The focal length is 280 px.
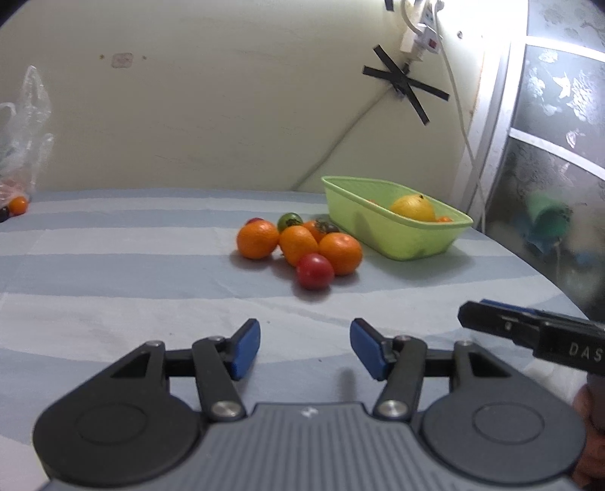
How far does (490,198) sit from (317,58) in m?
0.53

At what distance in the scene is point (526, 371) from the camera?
0.17 meters

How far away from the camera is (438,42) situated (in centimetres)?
36.9

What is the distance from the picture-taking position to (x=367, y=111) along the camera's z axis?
1.564 ft

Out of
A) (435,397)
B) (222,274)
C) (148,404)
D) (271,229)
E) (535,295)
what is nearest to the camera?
(148,404)

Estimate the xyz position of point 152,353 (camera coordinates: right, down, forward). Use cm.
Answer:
(-5.3, 3.2, 8.1)

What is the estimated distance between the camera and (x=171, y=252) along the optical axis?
23.7cm

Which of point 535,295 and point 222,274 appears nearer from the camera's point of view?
point 222,274

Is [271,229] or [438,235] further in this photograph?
[438,235]

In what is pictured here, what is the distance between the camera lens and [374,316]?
0.21 meters

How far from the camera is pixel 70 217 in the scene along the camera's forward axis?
0.26 metres

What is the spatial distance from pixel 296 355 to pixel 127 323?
11.2cm

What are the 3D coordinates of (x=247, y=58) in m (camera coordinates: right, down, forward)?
(-0.097, -0.320, 0.358)

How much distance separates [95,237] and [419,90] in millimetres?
618

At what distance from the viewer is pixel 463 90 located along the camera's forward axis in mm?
512

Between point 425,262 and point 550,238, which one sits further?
point 550,238

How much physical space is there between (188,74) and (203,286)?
35.4 centimetres

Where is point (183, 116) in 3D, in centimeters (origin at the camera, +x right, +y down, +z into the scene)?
(-19.8, -22.7, 37.4)

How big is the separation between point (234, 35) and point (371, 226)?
36.8cm

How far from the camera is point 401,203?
34.3 centimetres

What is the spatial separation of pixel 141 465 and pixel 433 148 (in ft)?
2.27

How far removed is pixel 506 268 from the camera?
358mm

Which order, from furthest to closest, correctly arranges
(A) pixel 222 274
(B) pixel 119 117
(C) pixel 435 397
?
(B) pixel 119 117, (A) pixel 222 274, (C) pixel 435 397
